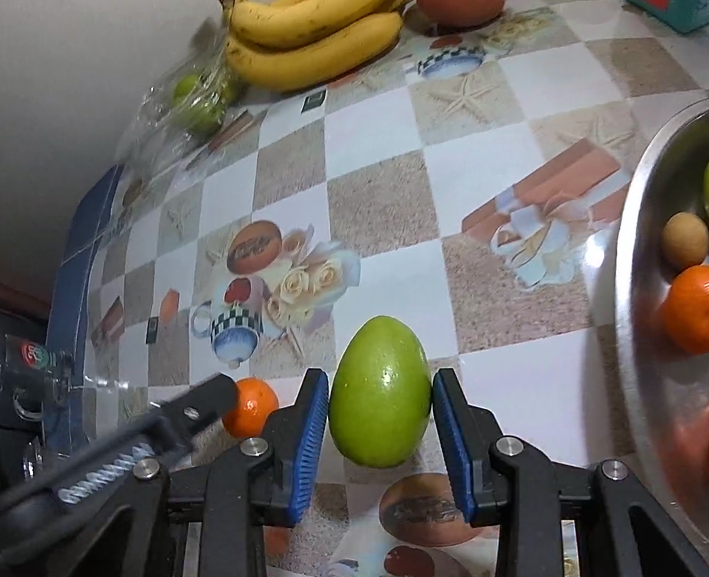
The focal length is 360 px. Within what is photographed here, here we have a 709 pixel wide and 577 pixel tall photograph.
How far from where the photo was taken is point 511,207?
0.549 feet

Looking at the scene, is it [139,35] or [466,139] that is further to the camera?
[139,35]

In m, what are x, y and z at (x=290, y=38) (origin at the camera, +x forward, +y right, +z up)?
(0.240, -0.056, 0.202)

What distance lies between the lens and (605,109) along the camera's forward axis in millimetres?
151

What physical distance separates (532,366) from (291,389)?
131 millimetres

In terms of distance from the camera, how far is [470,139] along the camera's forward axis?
18.9 centimetres

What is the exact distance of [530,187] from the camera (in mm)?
165

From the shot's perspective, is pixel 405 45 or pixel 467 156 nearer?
pixel 467 156

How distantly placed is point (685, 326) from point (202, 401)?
0.20 m

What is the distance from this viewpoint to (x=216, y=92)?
299 millimetres

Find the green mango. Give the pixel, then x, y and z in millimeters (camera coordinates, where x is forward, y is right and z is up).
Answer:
(381, 391), at (111, 8, -33)

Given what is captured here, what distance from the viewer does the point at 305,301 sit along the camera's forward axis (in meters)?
0.21

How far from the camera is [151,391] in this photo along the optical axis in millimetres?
270

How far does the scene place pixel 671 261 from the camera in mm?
113

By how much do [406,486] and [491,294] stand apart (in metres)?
0.10

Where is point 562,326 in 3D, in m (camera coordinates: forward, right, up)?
(0.142, 0.093, -0.017)

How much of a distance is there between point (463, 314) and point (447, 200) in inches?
2.49

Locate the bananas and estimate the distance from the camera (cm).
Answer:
(320, 29), 22.9 cm

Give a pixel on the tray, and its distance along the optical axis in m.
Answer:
(638, 235), 0.108 m

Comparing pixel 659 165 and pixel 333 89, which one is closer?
pixel 659 165
